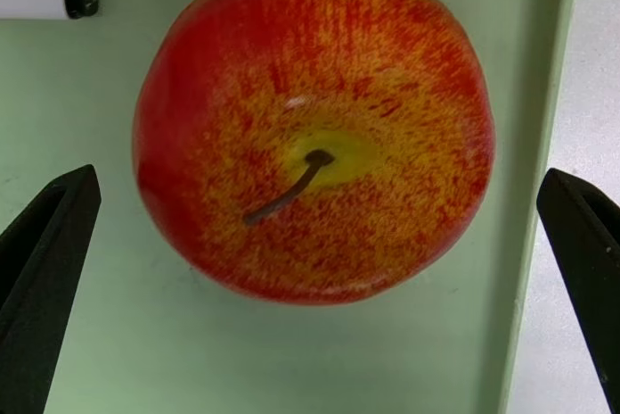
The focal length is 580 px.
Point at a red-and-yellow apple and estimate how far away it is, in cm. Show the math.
Location: (312, 125)
Opposite edges: (150, 212), (473, 50)
Apparent size = sqrt((473 - 150)^2 + (212 - 50)^2) = 361 px
Real size ≈ 7.2 cm
Distance from the camera = focal length * real size / apparent size = 580 * 7.2 / 361 = 11.6 cm
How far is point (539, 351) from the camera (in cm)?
20.5
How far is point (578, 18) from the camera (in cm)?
15.9
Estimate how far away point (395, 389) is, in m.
0.217
